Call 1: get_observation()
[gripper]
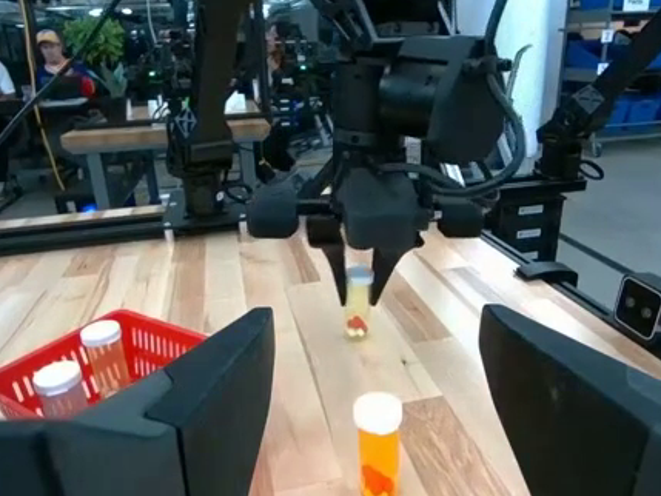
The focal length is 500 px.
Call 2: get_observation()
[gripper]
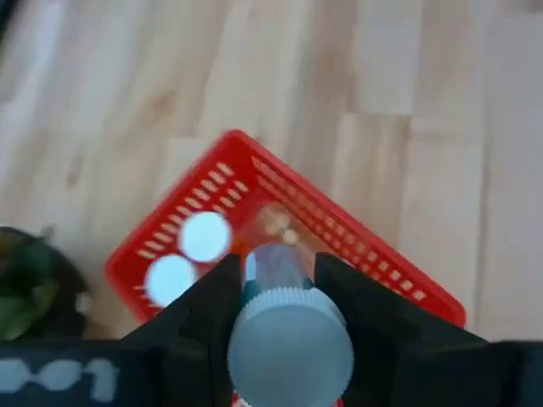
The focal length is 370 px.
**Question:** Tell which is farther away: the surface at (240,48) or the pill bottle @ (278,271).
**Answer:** The surface at (240,48), I'd say.

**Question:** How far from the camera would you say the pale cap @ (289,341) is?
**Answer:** The camera is 3 in from the pale cap @ (289,341).

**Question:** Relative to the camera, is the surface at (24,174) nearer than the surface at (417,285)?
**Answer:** no

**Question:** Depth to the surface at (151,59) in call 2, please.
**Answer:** Somewhere near 13 in.

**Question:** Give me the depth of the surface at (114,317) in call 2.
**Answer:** I'd say 10 in.

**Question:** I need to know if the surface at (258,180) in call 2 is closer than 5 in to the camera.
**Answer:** no

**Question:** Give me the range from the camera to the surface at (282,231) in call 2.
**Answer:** 9 in from the camera.

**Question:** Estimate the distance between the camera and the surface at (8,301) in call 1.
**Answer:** Estimated at 23 in.

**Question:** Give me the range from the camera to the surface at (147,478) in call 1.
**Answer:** That's 2 in.

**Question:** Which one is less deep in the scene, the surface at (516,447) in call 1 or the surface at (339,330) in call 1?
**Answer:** I'd say the surface at (516,447) in call 1.

